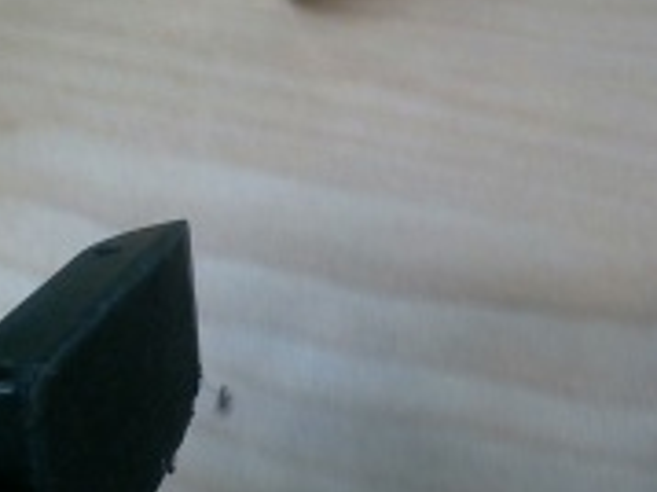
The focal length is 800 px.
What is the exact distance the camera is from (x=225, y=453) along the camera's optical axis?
12.1cm

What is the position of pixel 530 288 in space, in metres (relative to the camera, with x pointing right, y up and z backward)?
(0.033, -0.007, -0.129)

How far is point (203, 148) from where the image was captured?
155mm

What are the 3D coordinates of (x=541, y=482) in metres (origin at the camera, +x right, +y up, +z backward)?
(0.031, -0.034, -0.112)

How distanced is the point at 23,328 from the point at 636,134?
0.113m

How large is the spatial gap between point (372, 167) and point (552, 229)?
0.035 metres

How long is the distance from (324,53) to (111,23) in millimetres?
49

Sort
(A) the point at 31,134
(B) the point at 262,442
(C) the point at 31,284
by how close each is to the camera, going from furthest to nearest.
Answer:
(A) the point at 31,134, (C) the point at 31,284, (B) the point at 262,442

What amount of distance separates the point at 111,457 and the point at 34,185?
0.299 feet

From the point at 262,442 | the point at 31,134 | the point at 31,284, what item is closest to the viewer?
the point at 262,442

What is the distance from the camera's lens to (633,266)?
129mm

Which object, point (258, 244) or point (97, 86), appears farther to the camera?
point (97, 86)

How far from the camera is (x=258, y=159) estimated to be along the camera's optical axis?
0.498 ft

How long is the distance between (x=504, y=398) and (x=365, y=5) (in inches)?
3.70

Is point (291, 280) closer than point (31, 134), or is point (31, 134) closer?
point (291, 280)

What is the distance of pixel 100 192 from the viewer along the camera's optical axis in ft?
0.499

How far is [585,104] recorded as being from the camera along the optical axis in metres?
0.149

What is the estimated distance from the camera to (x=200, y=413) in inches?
4.92

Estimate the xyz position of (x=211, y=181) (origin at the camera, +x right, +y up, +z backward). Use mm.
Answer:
(-21, 12, -150)

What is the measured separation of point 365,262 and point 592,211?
0.041 metres

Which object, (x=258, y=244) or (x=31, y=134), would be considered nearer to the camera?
(x=258, y=244)

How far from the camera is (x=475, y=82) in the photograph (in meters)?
0.156

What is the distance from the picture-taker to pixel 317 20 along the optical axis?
0.172 metres
